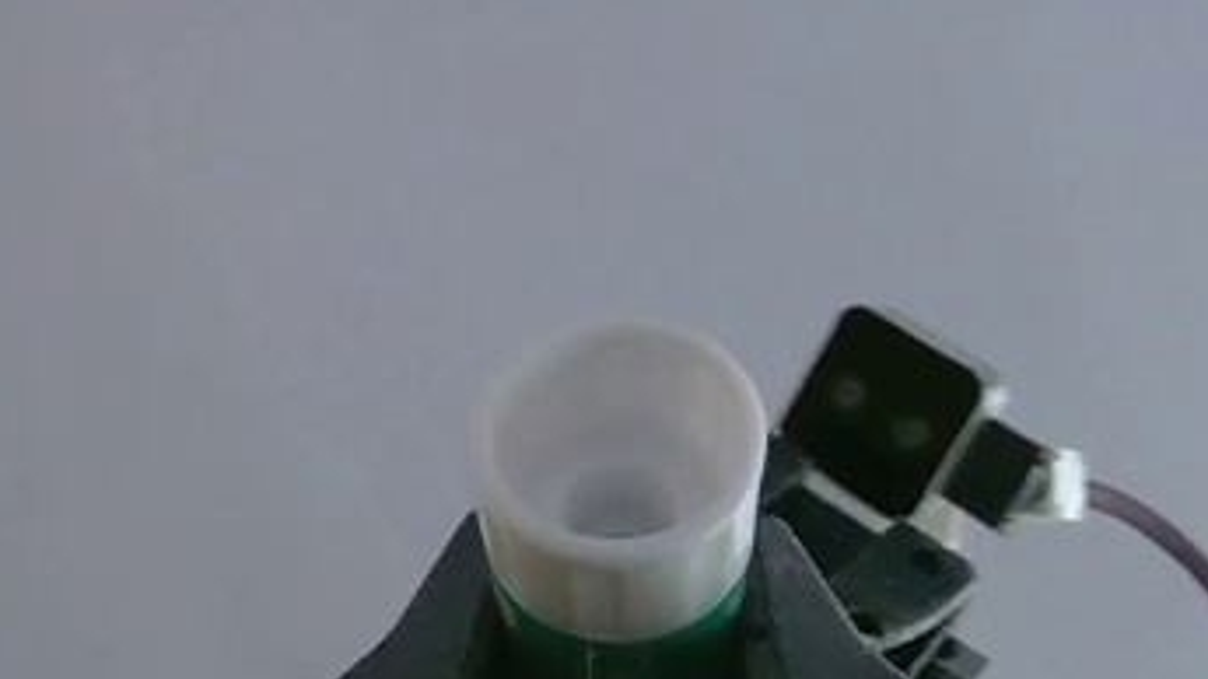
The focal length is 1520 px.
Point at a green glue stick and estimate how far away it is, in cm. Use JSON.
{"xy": [621, 428], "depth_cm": 11.1}
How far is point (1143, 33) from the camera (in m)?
0.82
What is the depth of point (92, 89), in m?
0.75
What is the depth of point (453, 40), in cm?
77.3
